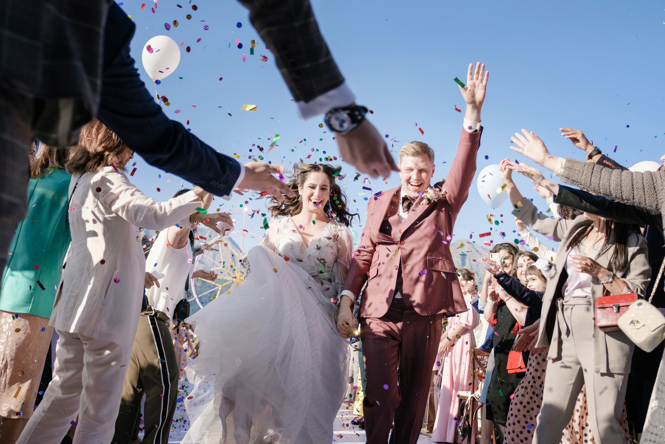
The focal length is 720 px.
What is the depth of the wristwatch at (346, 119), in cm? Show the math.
Endpoints: (324, 117), (367, 111)
Physical size ≈ 7.8 cm
Size in pixels = sqrt((367 - 324)^2 + (117 - 111)^2) = 43 px
Distance from the camera = focal length * physical size / size in pixels = 720 * 7.8 / 43 = 130.6 cm
